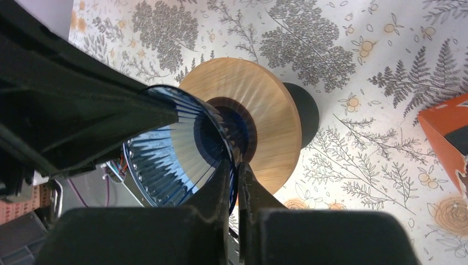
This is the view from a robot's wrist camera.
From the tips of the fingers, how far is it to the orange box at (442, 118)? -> 0.169 m
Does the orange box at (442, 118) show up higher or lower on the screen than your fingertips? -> higher
